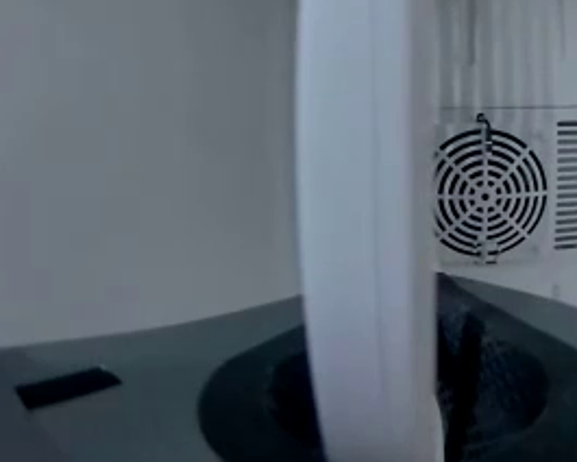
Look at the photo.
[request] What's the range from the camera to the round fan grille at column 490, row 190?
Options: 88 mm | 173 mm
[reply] 173 mm
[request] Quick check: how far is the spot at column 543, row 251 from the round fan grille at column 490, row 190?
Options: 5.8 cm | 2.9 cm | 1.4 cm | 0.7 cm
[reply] 5.8 cm
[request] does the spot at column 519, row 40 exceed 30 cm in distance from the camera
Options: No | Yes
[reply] No
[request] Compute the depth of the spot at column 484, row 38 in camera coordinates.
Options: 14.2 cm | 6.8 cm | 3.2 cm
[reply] 14.2 cm
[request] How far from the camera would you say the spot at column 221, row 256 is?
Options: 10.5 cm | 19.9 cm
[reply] 19.9 cm
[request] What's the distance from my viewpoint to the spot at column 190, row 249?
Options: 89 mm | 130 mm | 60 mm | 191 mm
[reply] 191 mm
